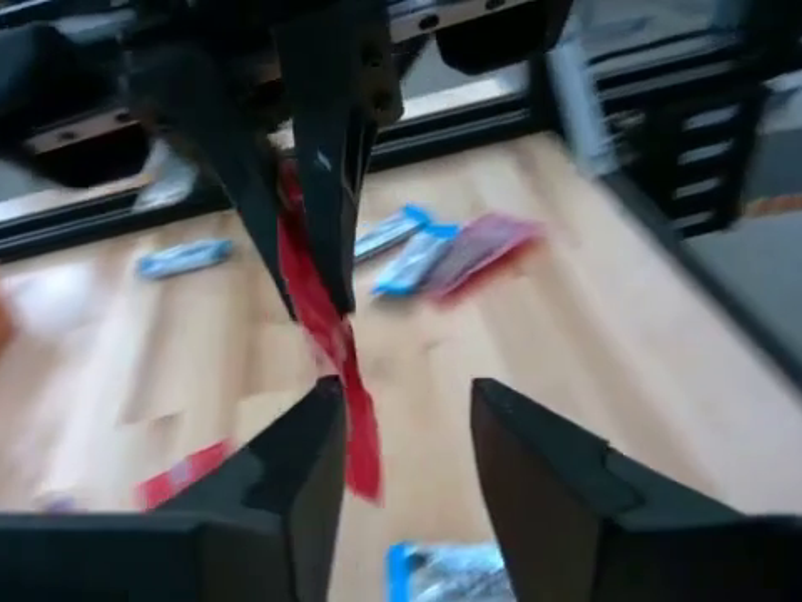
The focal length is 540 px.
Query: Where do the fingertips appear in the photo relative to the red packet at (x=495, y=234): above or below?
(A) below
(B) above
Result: A
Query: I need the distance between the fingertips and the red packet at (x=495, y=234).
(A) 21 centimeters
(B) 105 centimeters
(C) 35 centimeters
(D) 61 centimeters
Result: C
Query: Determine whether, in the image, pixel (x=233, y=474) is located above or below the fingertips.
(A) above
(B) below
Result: B
